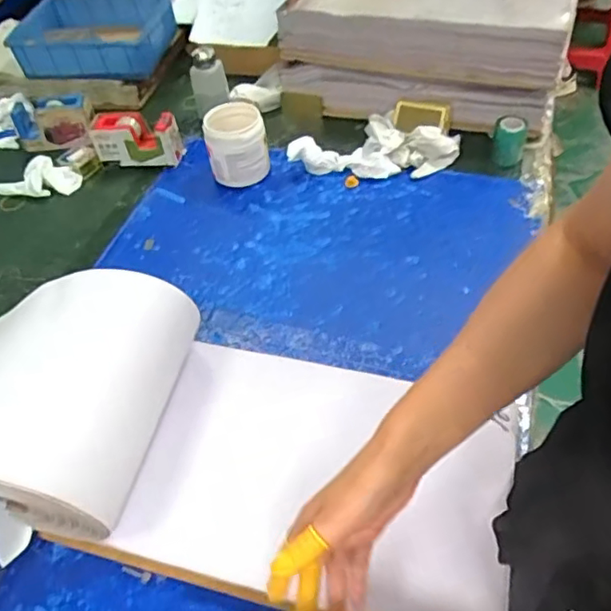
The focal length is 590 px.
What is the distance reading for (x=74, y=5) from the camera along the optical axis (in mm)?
1137

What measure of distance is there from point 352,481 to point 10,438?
1.282ft

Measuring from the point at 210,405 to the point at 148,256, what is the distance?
12.06 inches

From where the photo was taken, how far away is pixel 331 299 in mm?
797

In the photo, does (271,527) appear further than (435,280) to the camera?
No

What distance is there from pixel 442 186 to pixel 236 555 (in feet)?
2.11

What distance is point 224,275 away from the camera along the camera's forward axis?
0.84 metres

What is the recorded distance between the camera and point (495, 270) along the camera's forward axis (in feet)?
2.63

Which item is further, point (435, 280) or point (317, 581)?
point (435, 280)

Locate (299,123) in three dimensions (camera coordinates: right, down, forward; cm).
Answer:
(-1.2, -34.5, 110.2)

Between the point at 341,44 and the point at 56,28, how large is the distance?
1.985 ft

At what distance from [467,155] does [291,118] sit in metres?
0.34

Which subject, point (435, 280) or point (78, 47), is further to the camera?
point (78, 47)

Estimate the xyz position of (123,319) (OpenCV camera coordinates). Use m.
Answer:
(-0.196, 0.015, 0.629)

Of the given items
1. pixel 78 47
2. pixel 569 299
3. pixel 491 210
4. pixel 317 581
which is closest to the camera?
pixel 569 299

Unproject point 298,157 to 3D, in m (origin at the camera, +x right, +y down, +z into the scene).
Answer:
(-0.012, -0.240, 0.947)

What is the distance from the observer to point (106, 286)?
627 millimetres

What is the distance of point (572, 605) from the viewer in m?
0.38

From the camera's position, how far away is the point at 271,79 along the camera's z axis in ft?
3.65

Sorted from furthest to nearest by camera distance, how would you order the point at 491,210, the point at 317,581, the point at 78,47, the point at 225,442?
1. the point at 78,47
2. the point at 491,210
3. the point at 225,442
4. the point at 317,581

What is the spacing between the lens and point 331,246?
869 mm

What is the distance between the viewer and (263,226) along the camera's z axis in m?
0.91

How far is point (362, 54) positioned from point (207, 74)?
0.920 ft
